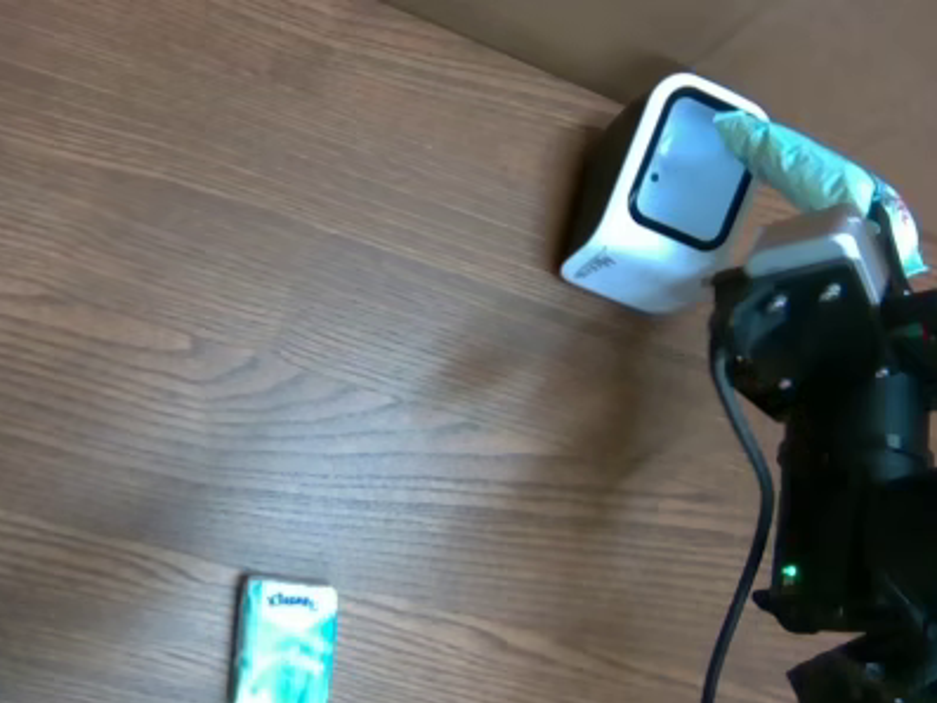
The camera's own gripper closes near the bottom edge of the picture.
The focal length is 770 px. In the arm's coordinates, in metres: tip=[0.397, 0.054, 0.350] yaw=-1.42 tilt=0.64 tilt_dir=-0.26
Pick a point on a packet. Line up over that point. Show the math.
Packet: pixel (810, 173)
Where the gripper would land: (180, 558)
Offset right in the picture ~ 0.300 m
Offset up in the picture ~ 0.201 m
Picture right, in the arm's axes = (cos(yaw), sin(yaw)) = (cos(-1.42), sin(-1.42)) = (0.150, -0.989)
Picture up, in the arm's axes = (-sin(yaw), cos(yaw)) = (0.989, 0.150)
Move = offset right * picture right + offset up * picture up = 0.300 * (0.150, -0.989) + 0.201 * (0.989, 0.150) = (0.244, -0.267) m
Goal = tip + move = (0.397, 0.054) + (0.244, -0.267) = (0.641, -0.213) m
Length of the move = sqrt(0.244**2 + (-0.267)**2) = 0.362 m
Lined up before moving (within 0.02 m)? 0.362 >= 0.02, so no
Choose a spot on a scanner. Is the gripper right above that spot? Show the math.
Scanner: pixel (666, 194)
Where the gripper would land: (180, 558)
Offset right in the picture ~ 0.272 m
Offset up in the picture ~ 0.219 m
Picture right, in the arm's axes = (cos(yaw), sin(yaw)) = (cos(-1.42), sin(-1.42)) = (0.150, -0.989)
Picture up, in the arm's axes = (-sin(yaw), cos(yaw)) = (0.989, 0.150)
Move = offset right * picture right + offset up * picture up = 0.272 * (0.150, -0.989) + 0.219 * (0.989, 0.150) = (0.257, -0.236) m
Goal = tip + move = (0.397, 0.054) + (0.257, -0.236) = (0.654, -0.182) m
Length of the move = sqrt(0.257**2 + (-0.236)**2) = 0.349 m
Lined up (within 0.02 m)? 0.349 >= 0.02, so no
